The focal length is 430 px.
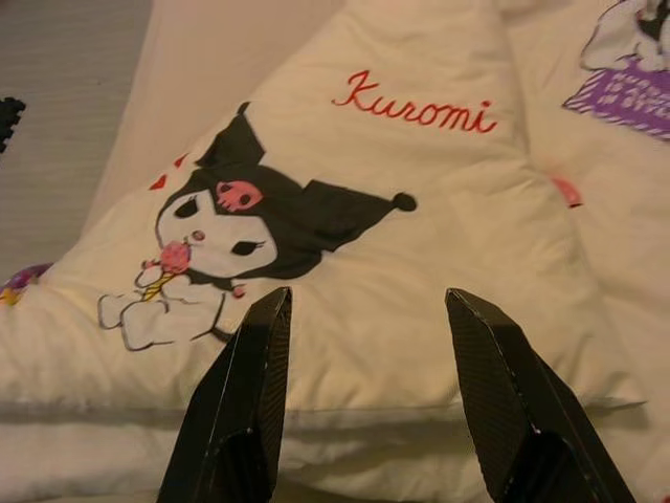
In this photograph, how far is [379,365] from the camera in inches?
10.05

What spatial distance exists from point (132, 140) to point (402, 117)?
0.391 metres

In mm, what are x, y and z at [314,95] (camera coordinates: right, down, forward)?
(-23, -149, 415)

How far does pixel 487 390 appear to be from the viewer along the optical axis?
0.087 metres

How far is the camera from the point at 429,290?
0.290 metres

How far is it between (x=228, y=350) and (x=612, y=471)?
0.066m

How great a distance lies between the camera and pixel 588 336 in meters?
0.263

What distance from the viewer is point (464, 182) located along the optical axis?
0.353m

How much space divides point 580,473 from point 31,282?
0.422 m

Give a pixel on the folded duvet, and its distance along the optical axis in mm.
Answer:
[418,262], 309 mm

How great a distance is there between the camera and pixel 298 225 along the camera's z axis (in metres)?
0.336

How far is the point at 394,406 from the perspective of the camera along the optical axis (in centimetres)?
24.8

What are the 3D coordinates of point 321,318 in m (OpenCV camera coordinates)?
(-0.010, 0.044, 0.275)

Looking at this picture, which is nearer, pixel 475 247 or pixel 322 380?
pixel 322 380

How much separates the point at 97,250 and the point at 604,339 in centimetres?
38.3

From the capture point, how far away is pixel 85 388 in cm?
27.6

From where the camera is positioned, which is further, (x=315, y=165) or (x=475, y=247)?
(x=315, y=165)

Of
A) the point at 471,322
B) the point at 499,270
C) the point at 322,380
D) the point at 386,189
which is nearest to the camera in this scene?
the point at 471,322
